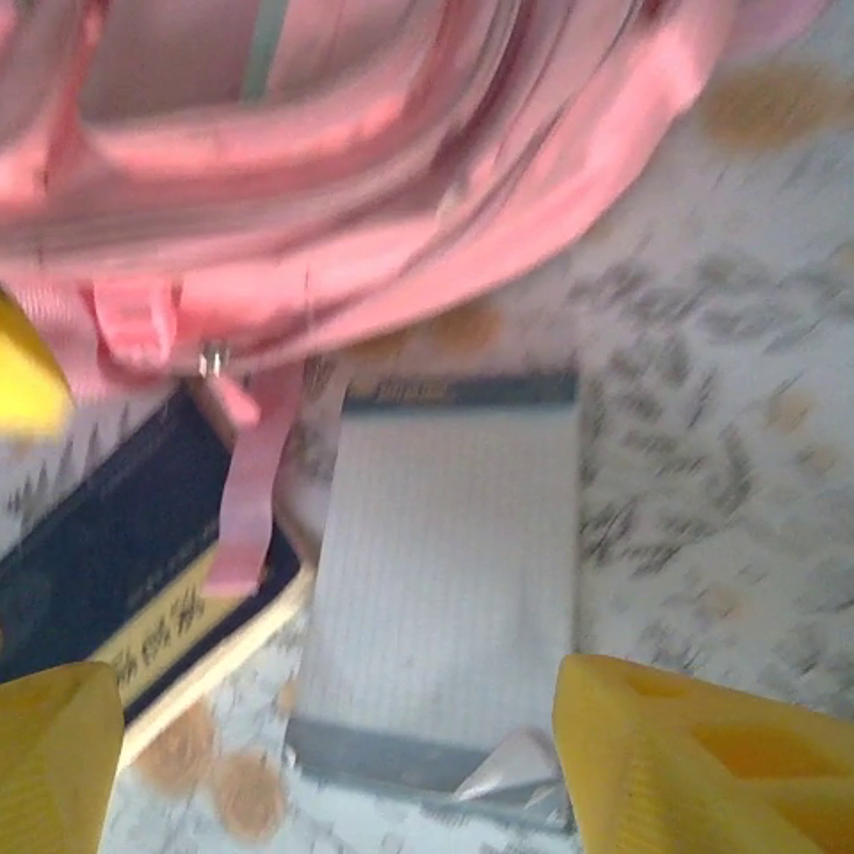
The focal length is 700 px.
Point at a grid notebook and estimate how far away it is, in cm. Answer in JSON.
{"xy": [440, 636], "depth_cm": 24.1}
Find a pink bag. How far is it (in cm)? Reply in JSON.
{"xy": [178, 223], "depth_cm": 26.0}
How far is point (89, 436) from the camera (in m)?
0.364
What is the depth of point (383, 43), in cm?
23.2
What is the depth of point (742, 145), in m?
0.267
